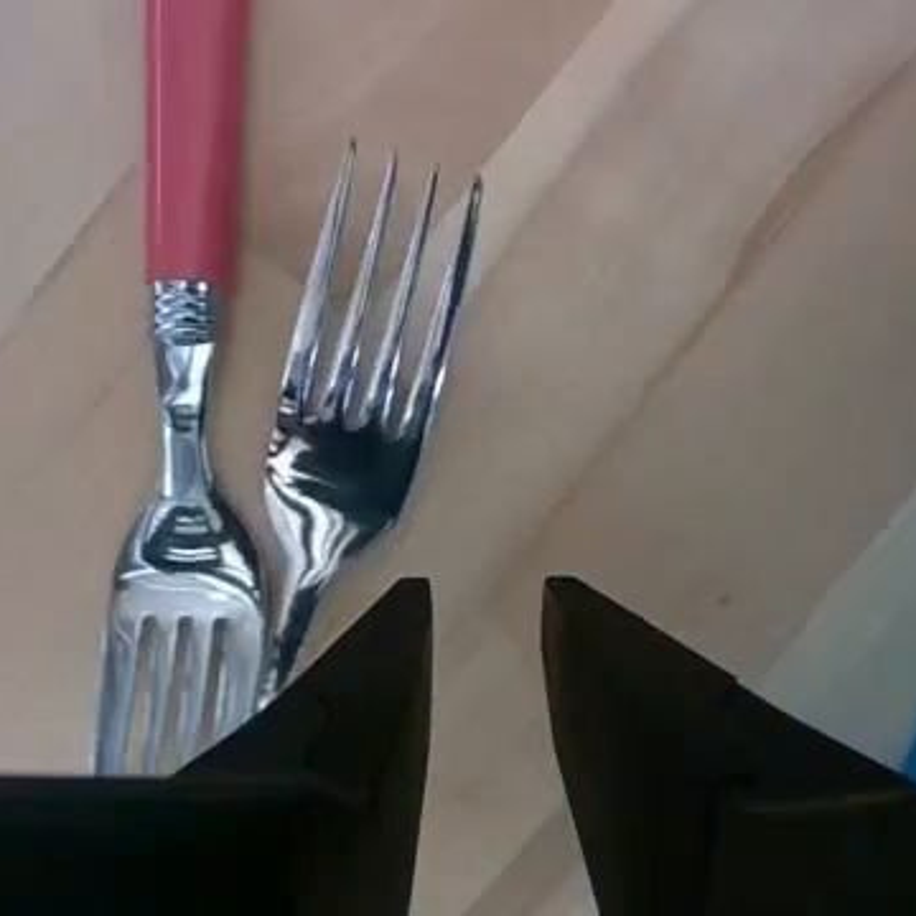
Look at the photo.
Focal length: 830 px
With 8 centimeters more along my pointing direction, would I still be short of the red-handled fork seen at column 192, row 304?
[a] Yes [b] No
b

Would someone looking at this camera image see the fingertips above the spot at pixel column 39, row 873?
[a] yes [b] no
a

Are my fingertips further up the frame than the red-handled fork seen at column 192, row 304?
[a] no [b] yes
a

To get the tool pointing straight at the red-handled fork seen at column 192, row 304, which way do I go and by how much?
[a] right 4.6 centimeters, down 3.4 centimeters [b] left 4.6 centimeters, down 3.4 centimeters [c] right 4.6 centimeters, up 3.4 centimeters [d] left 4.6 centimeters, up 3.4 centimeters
d

